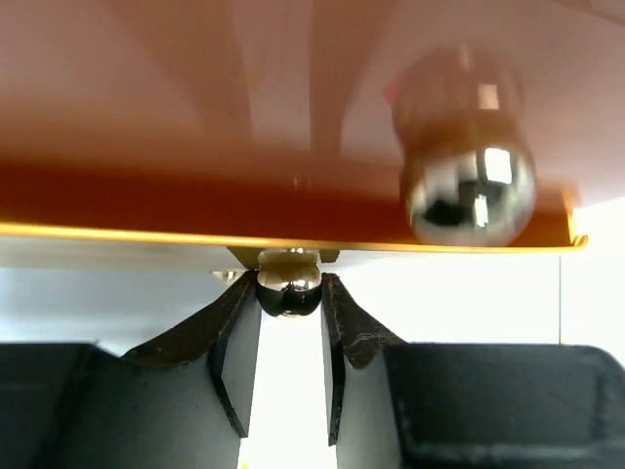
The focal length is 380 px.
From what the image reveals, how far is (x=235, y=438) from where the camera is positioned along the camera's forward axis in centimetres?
9.9

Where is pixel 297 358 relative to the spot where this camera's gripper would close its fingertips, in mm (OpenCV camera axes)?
(0, 69, 124)

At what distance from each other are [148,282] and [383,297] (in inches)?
7.08

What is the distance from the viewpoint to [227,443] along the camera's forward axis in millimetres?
89

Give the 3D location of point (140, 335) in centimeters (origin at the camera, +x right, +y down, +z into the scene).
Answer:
(-10.0, 5.9, 23.0)

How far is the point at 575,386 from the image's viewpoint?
32mm

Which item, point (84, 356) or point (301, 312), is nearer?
point (84, 356)

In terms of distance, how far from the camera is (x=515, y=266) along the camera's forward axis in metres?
0.395

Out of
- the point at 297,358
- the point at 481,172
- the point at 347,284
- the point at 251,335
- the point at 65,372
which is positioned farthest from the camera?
the point at 347,284

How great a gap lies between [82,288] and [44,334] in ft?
0.099

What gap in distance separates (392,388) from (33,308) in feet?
0.762

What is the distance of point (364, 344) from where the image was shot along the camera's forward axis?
0.257 ft

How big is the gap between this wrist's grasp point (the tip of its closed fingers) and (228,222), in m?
0.047

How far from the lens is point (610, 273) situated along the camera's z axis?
1.562 feet

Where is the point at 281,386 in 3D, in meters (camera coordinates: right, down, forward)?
(-0.016, 0.103, 0.265)

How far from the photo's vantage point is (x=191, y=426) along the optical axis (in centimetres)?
6.6

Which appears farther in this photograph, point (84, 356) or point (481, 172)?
point (481, 172)

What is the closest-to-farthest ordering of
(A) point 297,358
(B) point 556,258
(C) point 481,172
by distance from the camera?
(C) point 481,172, (A) point 297,358, (B) point 556,258

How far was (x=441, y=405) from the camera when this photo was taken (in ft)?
0.103

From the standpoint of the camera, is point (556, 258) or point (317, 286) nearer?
point (317, 286)

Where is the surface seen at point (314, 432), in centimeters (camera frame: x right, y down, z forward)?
(0.7, 13.8, 27.1)

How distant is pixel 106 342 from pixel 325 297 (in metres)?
0.161

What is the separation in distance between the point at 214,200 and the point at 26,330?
168mm

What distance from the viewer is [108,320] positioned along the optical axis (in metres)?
0.224

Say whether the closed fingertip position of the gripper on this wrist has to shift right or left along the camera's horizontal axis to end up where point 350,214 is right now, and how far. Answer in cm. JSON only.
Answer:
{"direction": "right", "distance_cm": 2.0}

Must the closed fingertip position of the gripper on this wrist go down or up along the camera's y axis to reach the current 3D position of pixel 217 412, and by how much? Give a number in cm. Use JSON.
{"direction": "down", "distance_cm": 2.0}

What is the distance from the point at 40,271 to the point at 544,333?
450 mm
